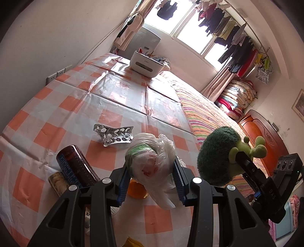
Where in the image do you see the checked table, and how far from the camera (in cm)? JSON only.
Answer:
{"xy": [76, 106], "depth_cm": 24.1}

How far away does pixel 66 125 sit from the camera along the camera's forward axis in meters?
0.193

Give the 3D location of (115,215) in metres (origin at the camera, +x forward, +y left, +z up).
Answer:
(0.137, 0.056, -0.132)

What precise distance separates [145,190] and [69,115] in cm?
22.2

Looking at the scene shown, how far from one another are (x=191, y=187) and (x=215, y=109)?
144.2cm

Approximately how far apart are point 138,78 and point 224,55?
8.030 feet

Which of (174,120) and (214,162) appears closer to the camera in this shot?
(214,162)

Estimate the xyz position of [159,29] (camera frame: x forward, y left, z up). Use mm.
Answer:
(1783, -163, 2104)

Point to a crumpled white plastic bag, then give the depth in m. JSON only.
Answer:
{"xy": [152, 161], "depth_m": 0.097}

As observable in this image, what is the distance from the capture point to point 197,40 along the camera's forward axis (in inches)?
75.07

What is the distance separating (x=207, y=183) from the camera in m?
0.068

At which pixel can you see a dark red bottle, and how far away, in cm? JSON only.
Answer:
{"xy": [78, 167], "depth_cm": 12.1}

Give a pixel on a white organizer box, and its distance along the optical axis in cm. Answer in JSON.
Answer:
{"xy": [146, 63], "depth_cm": 60.7}

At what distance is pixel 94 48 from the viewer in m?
0.740

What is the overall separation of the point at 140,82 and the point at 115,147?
1.397 feet

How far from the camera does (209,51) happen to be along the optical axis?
2.048 meters

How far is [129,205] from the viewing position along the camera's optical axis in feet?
0.526

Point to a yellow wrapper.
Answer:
(133, 242)

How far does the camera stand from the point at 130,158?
0.099 meters

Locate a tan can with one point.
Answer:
(57,182)

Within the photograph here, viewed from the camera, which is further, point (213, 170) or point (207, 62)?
point (207, 62)

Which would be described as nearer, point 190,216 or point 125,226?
point 125,226

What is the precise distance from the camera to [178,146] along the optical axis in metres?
0.345
